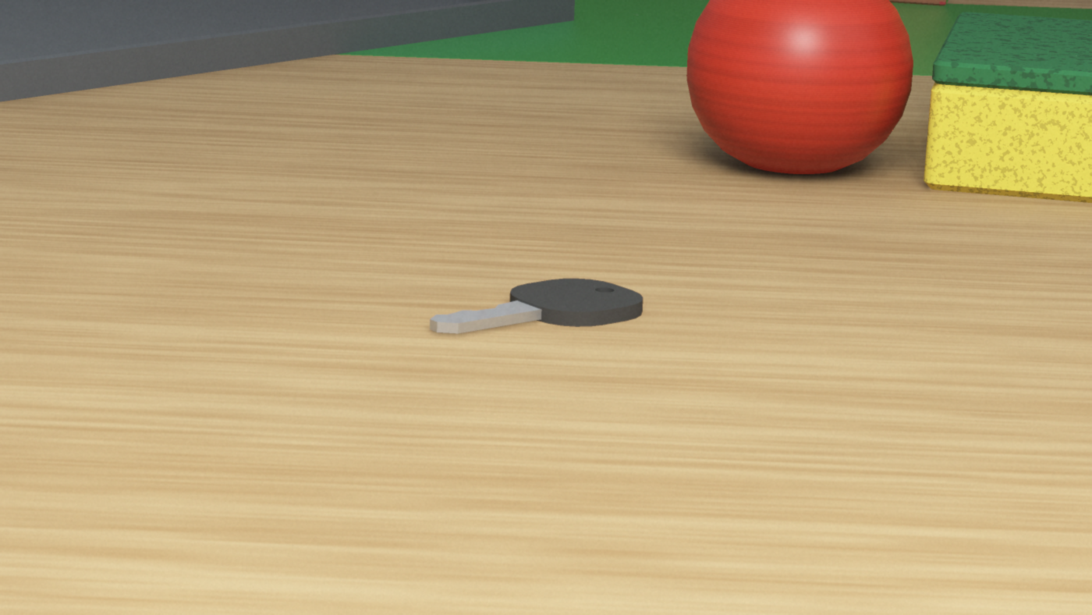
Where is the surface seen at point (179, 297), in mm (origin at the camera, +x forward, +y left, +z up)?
(461, 75, 2)

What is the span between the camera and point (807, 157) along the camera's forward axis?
0.589m

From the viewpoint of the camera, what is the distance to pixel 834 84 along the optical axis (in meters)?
0.577

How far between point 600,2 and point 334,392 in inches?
22.15

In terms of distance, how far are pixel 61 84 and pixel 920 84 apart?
0.286m

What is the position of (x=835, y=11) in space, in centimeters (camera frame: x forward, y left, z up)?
(57.9, -7.4, 7.6)

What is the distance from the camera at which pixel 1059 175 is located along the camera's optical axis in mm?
584

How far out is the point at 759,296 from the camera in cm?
47.9

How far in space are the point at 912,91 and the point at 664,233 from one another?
24.2cm

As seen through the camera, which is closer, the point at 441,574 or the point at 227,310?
the point at 441,574

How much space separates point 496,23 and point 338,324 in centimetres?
41.7

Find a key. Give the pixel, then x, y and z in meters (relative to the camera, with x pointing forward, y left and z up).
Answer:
[551, 307], at (0.452, -0.001, 0.000)

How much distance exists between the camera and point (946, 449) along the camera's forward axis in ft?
1.259

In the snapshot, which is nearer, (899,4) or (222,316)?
(222,316)

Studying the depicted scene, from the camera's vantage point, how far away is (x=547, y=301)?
456 mm

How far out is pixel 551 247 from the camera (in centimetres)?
51.6

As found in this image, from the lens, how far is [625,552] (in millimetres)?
331

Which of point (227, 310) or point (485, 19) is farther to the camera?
point (485, 19)
